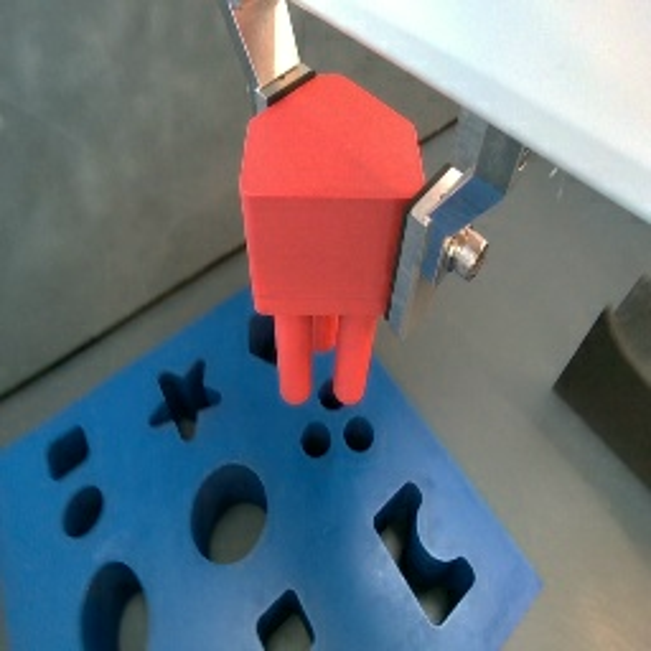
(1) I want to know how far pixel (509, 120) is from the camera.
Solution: 70 millimeters, roughly.
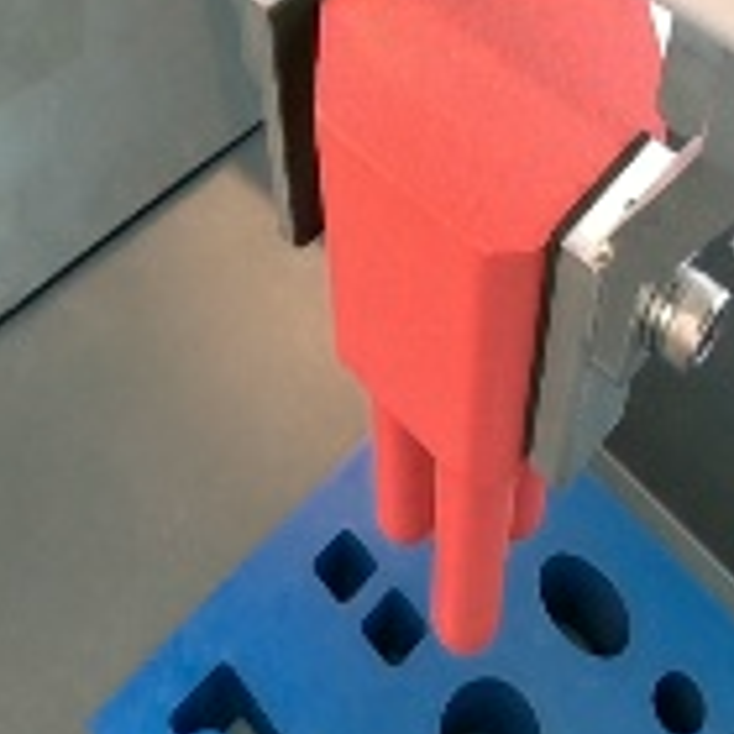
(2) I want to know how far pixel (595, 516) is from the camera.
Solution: 380 millimeters, roughly.
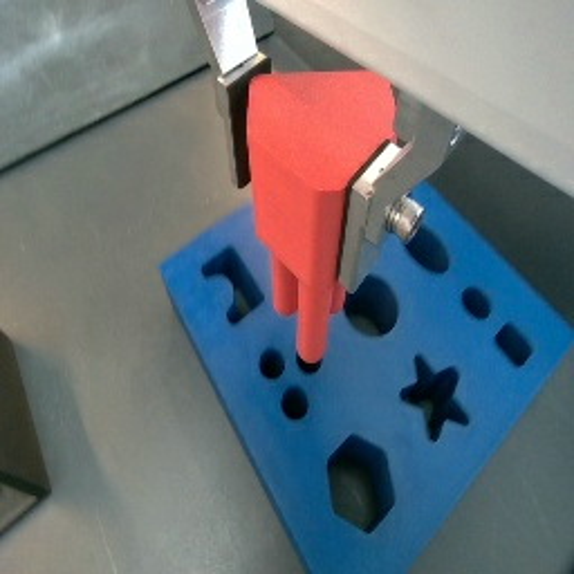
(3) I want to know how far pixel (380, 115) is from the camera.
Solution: 118 millimeters, roughly.
